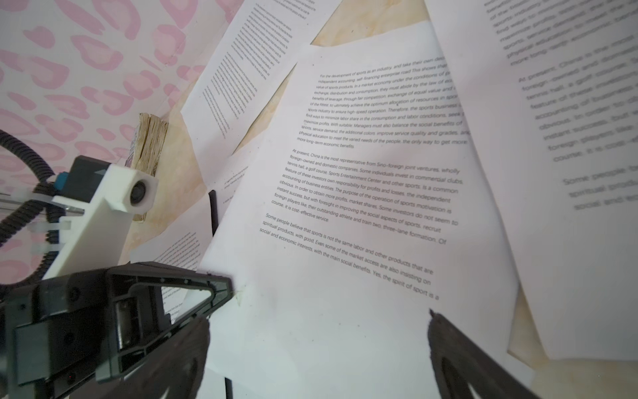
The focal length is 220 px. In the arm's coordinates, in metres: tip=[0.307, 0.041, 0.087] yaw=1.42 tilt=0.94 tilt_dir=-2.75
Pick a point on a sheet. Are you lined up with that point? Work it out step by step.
Sheet: at (543, 60)
Spot straight below the gripper: (379, 306)
Offset right in the picture: about 0.112 m
Offset up in the picture: about 0.134 m
Picture right, in the arm's axes = (cos(yaw), sin(yaw)) = (cos(1.42), sin(1.42)) = (0.150, 0.989)
Picture up, in the arm's axes = (-sin(yaw), cos(yaw)) = (-0.989, 0.150)
Move = offset right * picture right + offset up * picture up = 0.112 * (0.150, 0.989) + 0.134 * (-0.989, 0.150) = (-0.116, 0.131) m
Target = tip + move = (0.307, 0.041) + (-0.116, 0.131) = (0.191, 0.172) m
Distance to move = sqrt((-0.116)^2 + 0.131^2) = 0.175 m
Lined up (within 0.02 m)? 0.175 >= 0.02, so no
